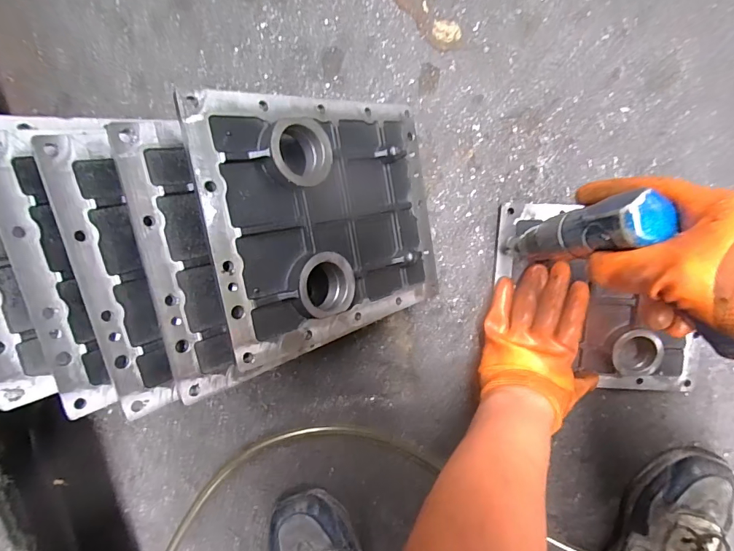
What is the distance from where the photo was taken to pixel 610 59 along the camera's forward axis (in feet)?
1.48

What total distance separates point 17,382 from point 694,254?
1.539 feet

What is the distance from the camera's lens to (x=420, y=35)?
0.45 meters

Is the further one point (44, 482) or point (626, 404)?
point (626, 404)

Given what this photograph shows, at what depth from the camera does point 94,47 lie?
44.1 centimetres

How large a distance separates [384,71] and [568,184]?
24.1 cm

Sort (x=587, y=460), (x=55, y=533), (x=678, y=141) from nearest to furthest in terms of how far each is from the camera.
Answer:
(x=55, y=533), (x=678, y=141), (x=587, y=460)

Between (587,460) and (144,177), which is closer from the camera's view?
(144,177)

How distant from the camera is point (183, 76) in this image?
0.44 meters

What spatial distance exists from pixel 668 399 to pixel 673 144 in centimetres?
30.0

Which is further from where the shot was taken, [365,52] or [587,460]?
[587,460]

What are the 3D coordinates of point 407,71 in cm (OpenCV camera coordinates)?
(4.5, -22.3, 44.9)

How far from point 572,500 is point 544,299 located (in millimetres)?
273

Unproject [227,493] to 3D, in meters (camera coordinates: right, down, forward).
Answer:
(-0.173, 0.270, 0.508)

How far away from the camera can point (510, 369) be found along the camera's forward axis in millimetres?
417

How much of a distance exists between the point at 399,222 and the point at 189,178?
20.8cm

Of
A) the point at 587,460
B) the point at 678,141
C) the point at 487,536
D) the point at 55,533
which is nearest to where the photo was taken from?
the point at 487,536

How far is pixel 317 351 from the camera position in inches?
19.27

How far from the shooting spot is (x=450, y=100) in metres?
0.46

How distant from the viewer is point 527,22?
17.54 inches

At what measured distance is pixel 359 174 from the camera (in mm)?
397

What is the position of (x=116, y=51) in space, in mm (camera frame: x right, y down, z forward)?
(-269, -240, 440)

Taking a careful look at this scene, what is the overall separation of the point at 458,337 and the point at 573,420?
179 millimetres
